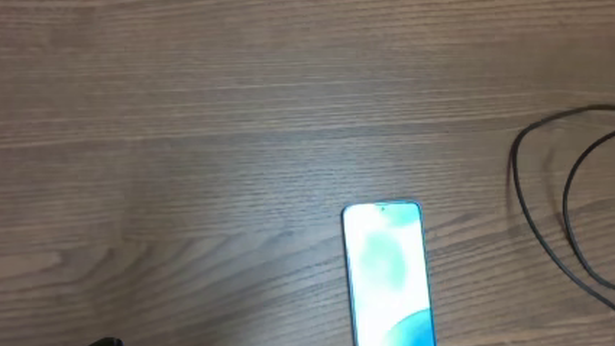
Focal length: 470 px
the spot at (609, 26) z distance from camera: 52 centimeters
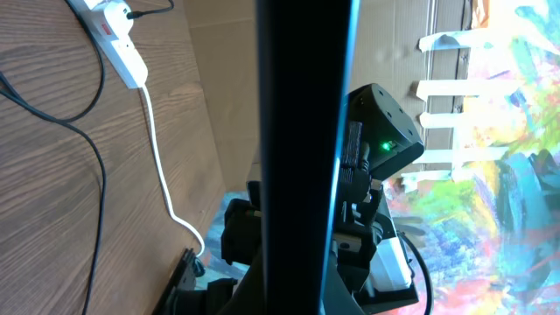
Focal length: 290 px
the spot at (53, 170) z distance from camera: 37 centimeters
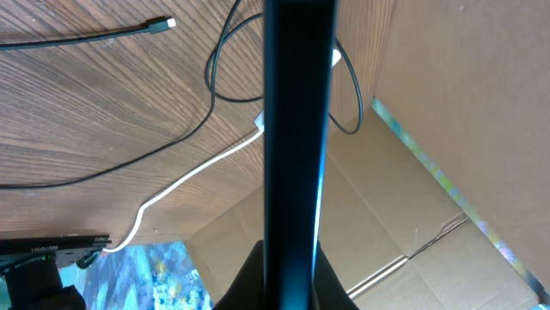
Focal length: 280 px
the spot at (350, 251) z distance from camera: 86 centimeters
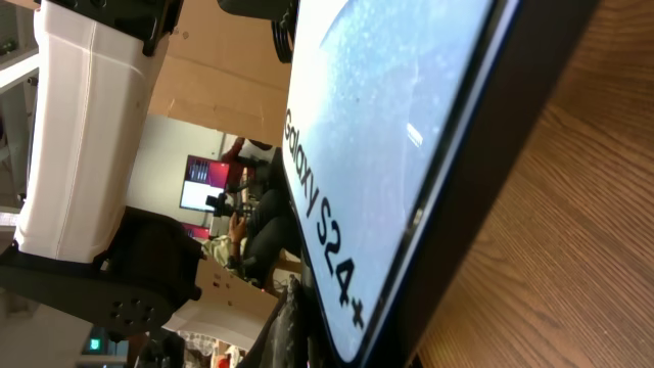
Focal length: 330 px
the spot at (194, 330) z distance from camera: 34 centimeters
